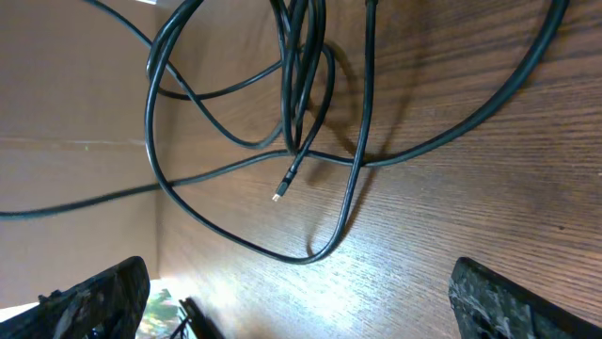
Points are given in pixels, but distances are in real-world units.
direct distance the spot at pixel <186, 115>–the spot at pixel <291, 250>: 16.8 inches.
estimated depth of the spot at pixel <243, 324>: 15.7 inches.
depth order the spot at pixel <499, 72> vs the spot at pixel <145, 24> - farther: The spot at pixel <145, 24>.
